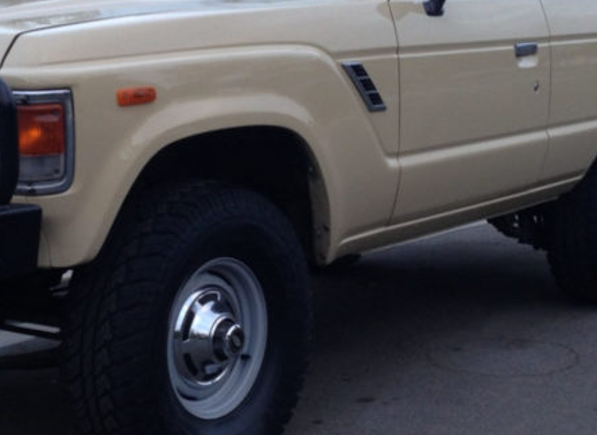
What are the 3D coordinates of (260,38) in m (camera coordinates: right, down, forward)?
(-0.12, -0.56, 4.06)

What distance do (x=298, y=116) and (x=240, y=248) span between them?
460 millimetres

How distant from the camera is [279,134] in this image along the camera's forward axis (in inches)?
166

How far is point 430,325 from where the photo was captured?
6164 millimetres

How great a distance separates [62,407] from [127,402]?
129 cm

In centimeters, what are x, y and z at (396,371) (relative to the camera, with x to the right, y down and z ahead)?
(39, 62, 540)

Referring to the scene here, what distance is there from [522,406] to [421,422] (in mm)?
422

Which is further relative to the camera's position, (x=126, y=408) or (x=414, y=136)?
(x=414, y=136)

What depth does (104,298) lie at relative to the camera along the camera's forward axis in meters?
3.67

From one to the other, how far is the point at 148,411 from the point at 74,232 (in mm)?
613

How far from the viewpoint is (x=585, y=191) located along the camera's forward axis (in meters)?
6.08

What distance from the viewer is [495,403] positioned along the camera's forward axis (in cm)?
498

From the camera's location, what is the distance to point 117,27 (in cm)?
365

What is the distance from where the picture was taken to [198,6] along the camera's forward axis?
4081 mm

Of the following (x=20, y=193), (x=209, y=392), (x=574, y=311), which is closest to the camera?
(x=20, y=193)

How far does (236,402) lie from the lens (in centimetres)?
419

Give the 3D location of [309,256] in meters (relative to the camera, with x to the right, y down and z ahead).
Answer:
(0.04, 0.14, 4.73)

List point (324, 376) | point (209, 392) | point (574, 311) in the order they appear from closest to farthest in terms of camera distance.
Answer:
point (209, 392) → point (324, 376) → point (574, 311)

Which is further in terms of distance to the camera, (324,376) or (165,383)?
(324,376)

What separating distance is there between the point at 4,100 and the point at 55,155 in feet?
0.76

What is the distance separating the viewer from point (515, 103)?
5277 mm

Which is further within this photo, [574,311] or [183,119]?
[574,311]

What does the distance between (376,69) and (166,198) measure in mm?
1042
